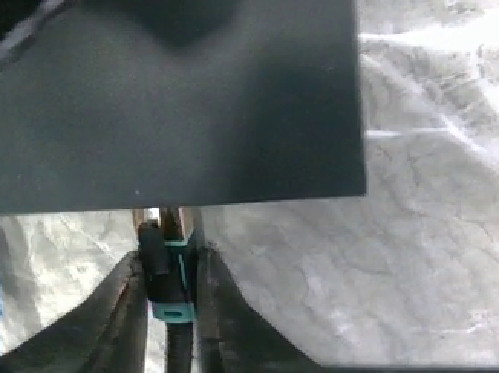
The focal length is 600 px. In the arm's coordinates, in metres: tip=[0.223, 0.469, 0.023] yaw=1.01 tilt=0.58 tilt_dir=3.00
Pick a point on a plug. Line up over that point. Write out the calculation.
Plug: at (170, 275)
Going straight down, the gripper lands at: (176, 254)
Gap right in the picture ≈ 0.005 m
Gap up in the picture ≈ 0.004 m
Picture right, in the arm's axes = (cos(yaw), sin(yaw)) = (cos(1.01), sin(1.01)) = (0.532, 0.847)
Picture up, in the arm's axes = (-sin(yaw), cos(yaw)) = (-0.847, 0.532)
Move = gap right × picture right + gap up × picture up = 0.005 × (0.532, 0.847) + 0.004 × (-0.847, 0.532) = (-0.001, 0.006) m
Target = tip + move = (0.223, 0.469) + (-0.001, 0.006) = (0.222, 0.475) m
Length of the move = √((-0.001)² + 0.006²) = 0.006 m
Lined up before moving (within 0.02 m)? 0.006 < 0.02, so yes
